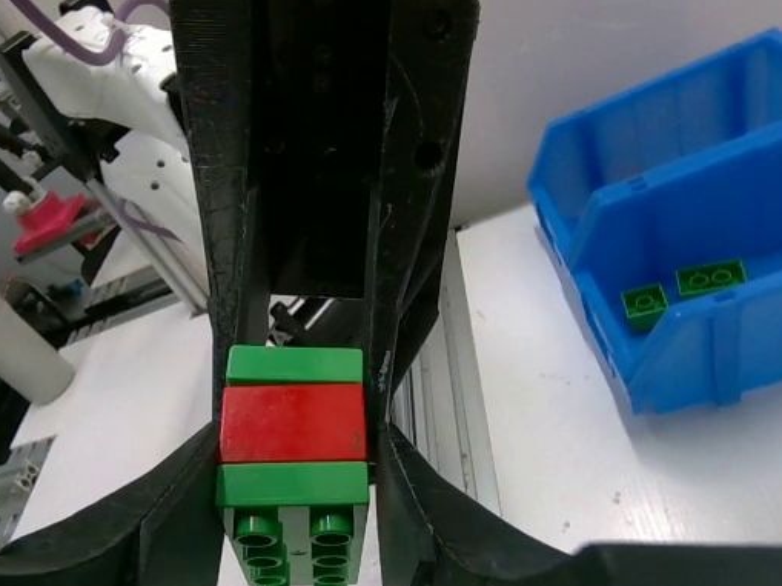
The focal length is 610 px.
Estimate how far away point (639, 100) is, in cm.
56.9
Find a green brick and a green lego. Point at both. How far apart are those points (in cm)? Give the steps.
Green brick: pixel (255, 363), depth: about 14.0 cm
Green lego: pixel (644, 302), depth: about 51.3 cm
Offset in the image plane: about 29.3 cm
Depth offset = 51.3 - 14.0 = 37.3 cm
Total distance = sqrt(offset in the image plane^2 + depth offset^2) = sqrt(29.3^2 + 37.3^2) = 47.4 cm
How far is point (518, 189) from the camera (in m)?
0.75
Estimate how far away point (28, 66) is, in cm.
41.9
